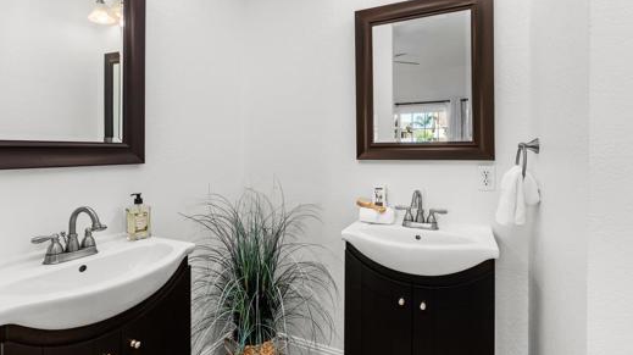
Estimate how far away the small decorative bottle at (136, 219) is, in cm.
124.2
